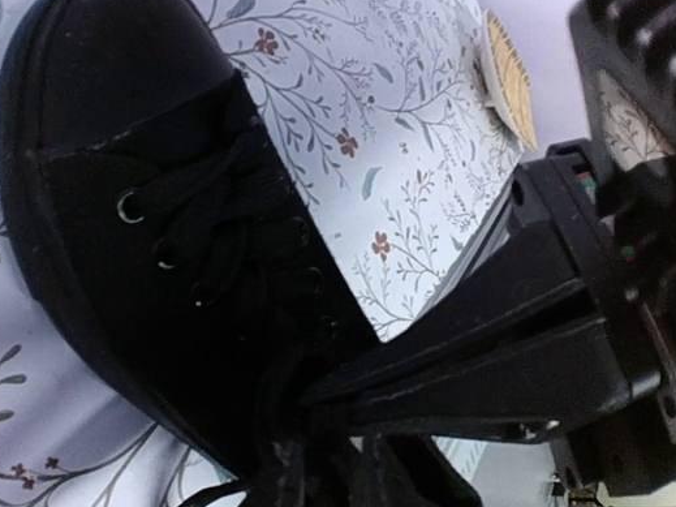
depth to the floral cloth at (348, 21) - 27 cm
claw tip to the black shoe distance - 6 cm
the floral cloth at (348, 21) alignment move from the gripper's centerline - Right 1 cm, up 9 cm
